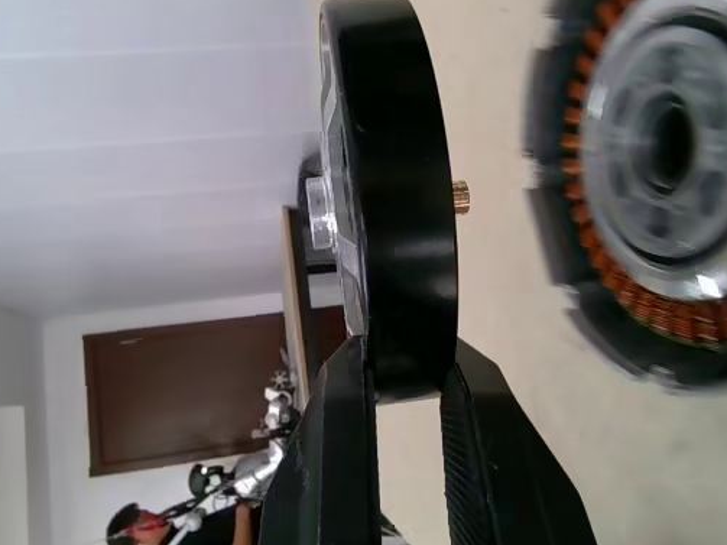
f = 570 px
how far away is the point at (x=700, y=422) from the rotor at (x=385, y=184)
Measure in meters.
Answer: The actual distance between the rotor at (x=385, y=184) and the point at (x=700, y=422) is close to 0.113 m.
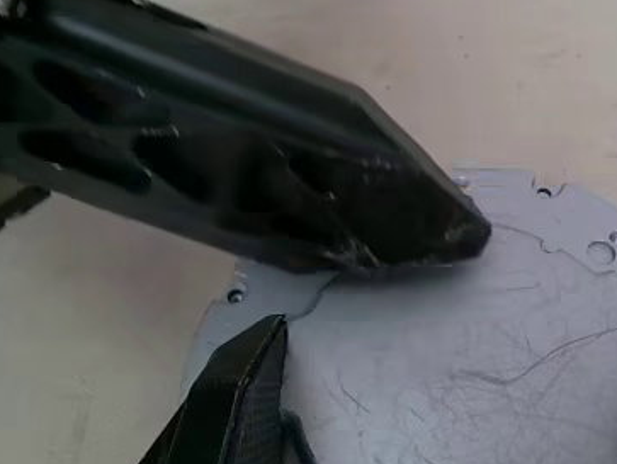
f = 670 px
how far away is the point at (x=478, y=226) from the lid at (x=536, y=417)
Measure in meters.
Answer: The actual distance between the lid at (x=536, y=417) and the point at (x=478, y=226) is close to 0.028 m.
